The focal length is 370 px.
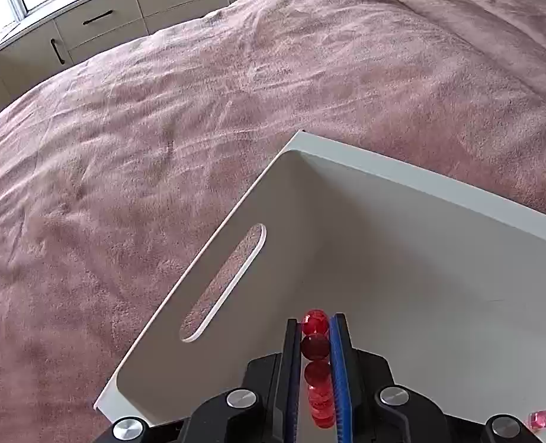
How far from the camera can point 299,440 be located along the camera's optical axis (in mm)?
194

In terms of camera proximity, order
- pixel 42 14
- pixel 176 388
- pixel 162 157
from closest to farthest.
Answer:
pixel 176 388
pixel 162 157
pixel 42 14

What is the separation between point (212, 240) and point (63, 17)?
1.525 m

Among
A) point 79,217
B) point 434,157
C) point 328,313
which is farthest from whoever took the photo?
point 79,217

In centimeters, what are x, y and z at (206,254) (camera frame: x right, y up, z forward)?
(-3.3, -1.6, 18.0)

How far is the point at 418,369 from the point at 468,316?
0.160 feet

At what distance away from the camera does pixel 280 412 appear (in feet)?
0.246

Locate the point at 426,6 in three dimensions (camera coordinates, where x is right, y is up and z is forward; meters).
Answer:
(0.264, 0.392, 0.527)

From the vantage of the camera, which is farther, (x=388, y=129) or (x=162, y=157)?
(x=162, y=157)

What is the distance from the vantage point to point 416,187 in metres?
0.166

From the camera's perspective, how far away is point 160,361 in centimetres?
17.1

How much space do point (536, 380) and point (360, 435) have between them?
191 mm

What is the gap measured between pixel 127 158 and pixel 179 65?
0.597 feet

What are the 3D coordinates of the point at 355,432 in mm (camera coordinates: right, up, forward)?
(17, -46, 68)

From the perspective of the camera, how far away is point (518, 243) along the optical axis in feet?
0.474

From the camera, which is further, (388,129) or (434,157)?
(388,129)

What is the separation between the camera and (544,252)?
136 millimetres

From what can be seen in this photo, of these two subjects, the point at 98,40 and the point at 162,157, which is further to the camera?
the point at 98,40

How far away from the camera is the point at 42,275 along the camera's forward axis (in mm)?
304

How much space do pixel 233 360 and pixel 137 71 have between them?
45.1 centimetres

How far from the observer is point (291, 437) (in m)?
0.070

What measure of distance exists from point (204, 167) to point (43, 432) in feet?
0.923

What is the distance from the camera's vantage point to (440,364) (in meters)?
0.202
